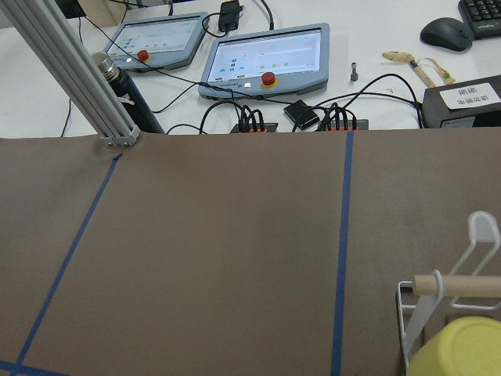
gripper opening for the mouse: 6.5 centimeters
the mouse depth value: 75.4 centimeters
